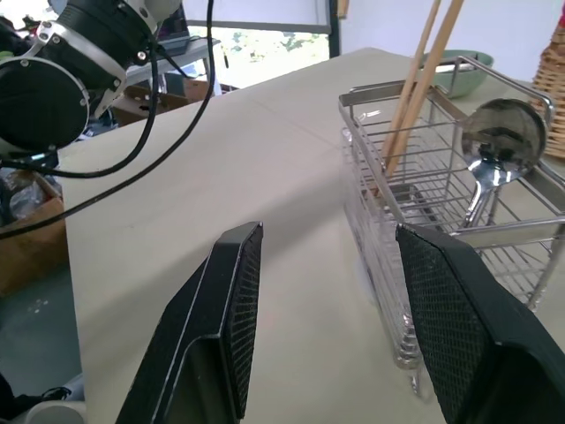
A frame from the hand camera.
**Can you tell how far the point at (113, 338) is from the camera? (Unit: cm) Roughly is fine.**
31 centimetres

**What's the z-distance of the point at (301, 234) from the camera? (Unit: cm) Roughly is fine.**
38 centimetres

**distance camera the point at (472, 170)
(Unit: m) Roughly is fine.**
0.21 metres

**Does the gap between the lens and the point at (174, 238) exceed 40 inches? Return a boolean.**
False

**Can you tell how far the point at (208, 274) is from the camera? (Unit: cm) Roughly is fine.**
7 centimetres

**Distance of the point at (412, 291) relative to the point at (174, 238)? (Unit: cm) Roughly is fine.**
35 centimetres

